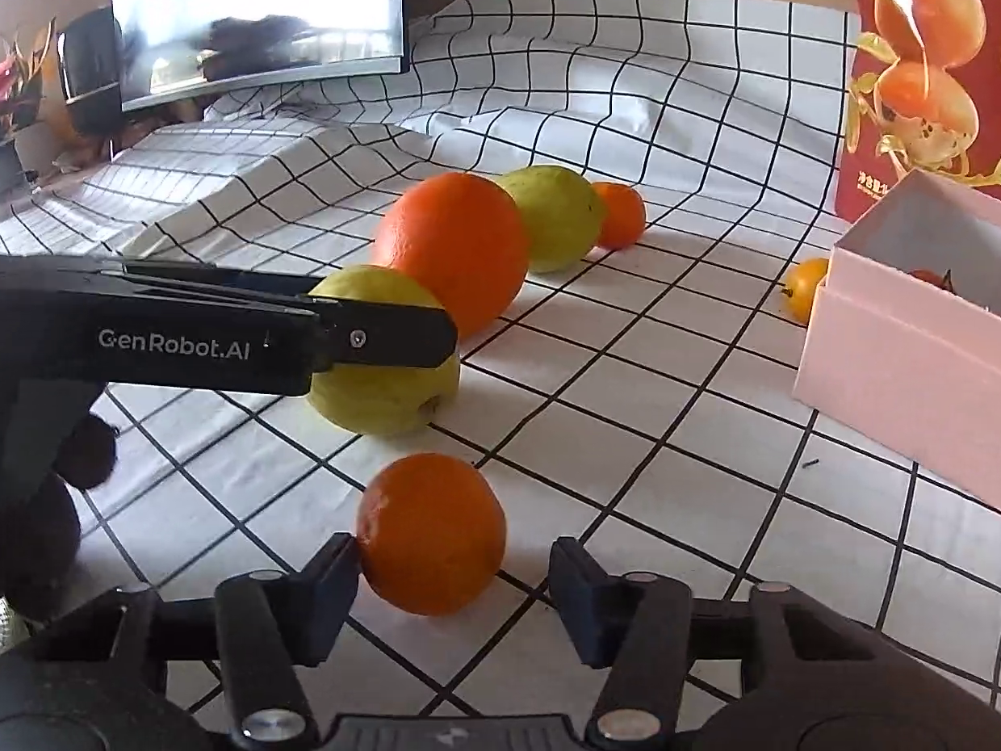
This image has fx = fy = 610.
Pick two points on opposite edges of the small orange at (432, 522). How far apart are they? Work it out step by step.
Actual span ≈ 3.9 cm
Edge pixels: (413, 613), (448, 455)
Span in the image = √((448 − 413)² + (613 − 455)²) = 162 px
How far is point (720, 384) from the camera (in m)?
0.23
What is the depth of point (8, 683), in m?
0.05
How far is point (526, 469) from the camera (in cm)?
20.7
